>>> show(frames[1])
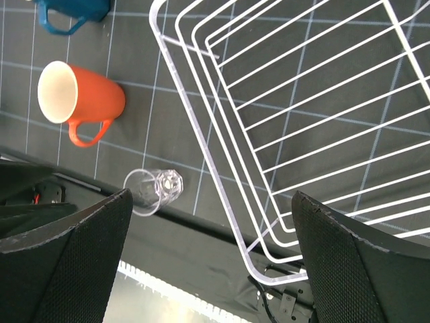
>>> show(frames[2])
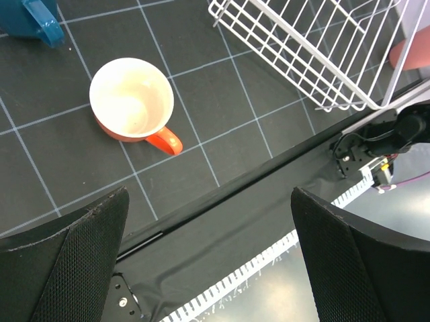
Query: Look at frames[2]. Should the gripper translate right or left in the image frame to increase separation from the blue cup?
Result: right
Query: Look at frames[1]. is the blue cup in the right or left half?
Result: left
